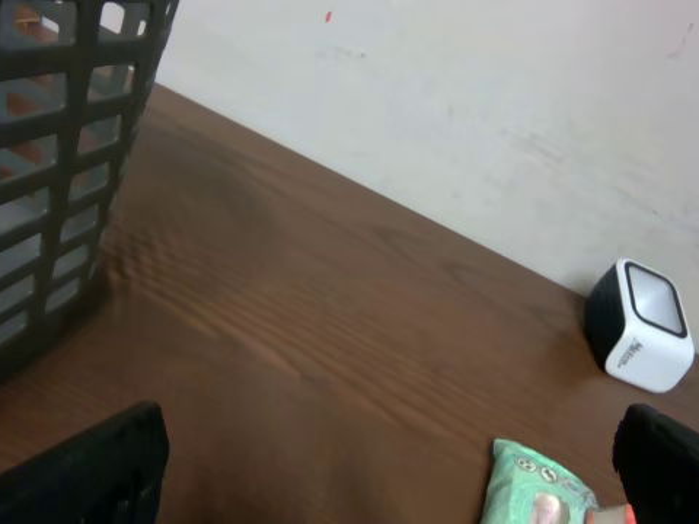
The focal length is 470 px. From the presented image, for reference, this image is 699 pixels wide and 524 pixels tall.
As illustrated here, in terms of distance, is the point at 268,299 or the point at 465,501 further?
the point at 268,299

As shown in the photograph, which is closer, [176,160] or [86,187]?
[86,187]

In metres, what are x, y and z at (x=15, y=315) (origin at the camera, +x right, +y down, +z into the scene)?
(-0.141, 0.023, 0.211)

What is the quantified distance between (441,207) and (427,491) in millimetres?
389

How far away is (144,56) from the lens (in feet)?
0.61

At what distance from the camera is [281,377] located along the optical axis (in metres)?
0.32

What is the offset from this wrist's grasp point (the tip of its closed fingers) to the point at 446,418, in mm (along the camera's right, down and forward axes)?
(64, 80, 245)

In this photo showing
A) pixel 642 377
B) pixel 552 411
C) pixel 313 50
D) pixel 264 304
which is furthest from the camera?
pixel 313 50

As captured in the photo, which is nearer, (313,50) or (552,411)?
(552,411)

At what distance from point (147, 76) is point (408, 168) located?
0.43m

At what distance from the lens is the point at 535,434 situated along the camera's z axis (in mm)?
360

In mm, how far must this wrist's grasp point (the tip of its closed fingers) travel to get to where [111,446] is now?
49

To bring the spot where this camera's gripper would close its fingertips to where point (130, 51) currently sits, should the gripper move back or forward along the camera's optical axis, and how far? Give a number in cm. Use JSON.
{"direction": "forward", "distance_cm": 8.3}

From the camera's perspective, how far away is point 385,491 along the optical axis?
0.901 feet

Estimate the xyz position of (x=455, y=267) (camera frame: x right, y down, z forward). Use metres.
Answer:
(0.121, 0.006, 0.531)

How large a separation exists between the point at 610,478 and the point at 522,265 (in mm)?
304

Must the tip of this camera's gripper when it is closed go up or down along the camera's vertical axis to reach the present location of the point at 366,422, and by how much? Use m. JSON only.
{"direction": "down", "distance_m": 0.072}

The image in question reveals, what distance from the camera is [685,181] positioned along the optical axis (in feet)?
1.68

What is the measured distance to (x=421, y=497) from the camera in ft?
0.92

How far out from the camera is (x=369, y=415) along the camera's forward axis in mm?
316

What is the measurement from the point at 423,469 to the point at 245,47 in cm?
50.8

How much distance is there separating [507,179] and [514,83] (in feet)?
0.37

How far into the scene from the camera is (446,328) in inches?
16.94

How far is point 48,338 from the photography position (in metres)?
0.26

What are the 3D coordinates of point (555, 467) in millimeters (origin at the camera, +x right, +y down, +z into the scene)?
(135, 135, 298)

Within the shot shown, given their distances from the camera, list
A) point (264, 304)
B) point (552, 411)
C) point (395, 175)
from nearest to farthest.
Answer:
point (264, 304), point (552, 411), point (395, 175)

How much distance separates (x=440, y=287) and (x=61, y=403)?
1.111ft
